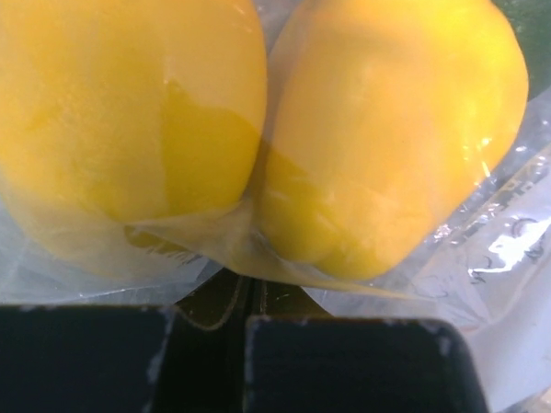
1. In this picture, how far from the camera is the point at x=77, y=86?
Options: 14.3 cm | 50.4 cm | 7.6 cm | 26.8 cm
7.6 cm
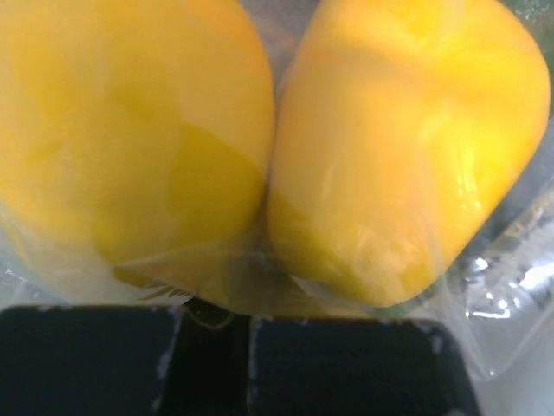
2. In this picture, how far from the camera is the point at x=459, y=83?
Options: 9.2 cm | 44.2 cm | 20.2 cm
9.2 cm
